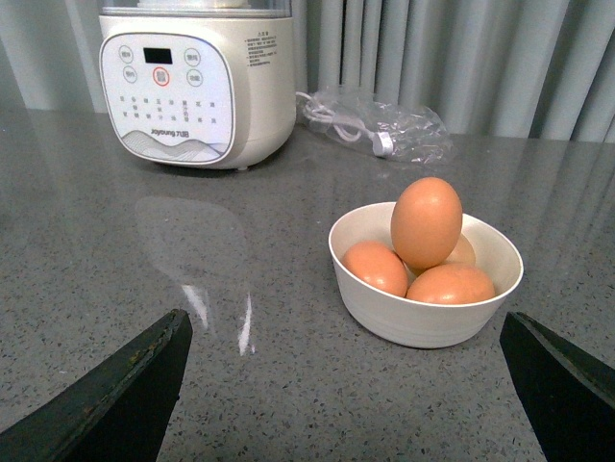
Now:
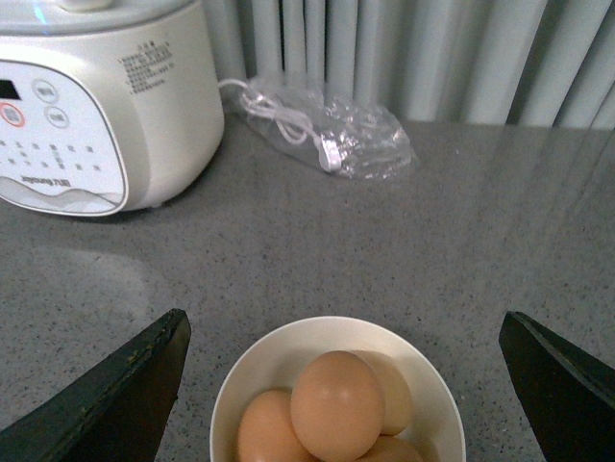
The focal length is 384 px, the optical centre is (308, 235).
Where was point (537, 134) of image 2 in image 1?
[557, 144]
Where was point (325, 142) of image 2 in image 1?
[379, 133]
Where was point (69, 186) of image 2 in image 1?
[188, 137]
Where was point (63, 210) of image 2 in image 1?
[176, 159]
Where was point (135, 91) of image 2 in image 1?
[251, 65]
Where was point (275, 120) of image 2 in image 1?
[332, 124]
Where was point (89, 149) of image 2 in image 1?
[212, 105]
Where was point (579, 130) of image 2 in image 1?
[595, 143]
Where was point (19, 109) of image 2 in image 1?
[168, 71]
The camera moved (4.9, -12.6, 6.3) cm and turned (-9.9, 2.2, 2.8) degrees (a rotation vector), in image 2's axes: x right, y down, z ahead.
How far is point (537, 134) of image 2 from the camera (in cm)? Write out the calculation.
Same point in image 1: (557, 144)
Lens distortion: small
Corrected for the turn = (557, 144) rotated by (9.9, -2.2, -2.8) degrees = (544, 61)
Parallax in y = 61 - 134 = -73 px
Pixels from centre = 61 - 235 = -174 px
Depth = (focal length × move down - pixels from centre × move ahead) / parallax = (384 × (-12.6) - (-174) × 6.3) / (-73) = (-4838.4 - (-1096.2)) / (-73) = -3742.2 / (-73) = 51.3 cm
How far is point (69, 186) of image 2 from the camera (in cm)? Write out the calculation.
Same point in image 1: (188, 137)
Lens distortion: small
Corrected for the turn = (188, 137) rotated by (9.9, -2.2, -2.8) degrees = (157, 67)
Parallax in y = 67 - 186 = -119 px
Pixels from centre = 67 - 235 = -168 px
Depth = (focal length × move down - pixels from centre × move ahead) / parallax = (384 × (-12.6) - (-168) × 6.3) / (-119) = (-4838.4 - (-1058.4)) / (-119) = -3780 / (-119) = 31.8 cm
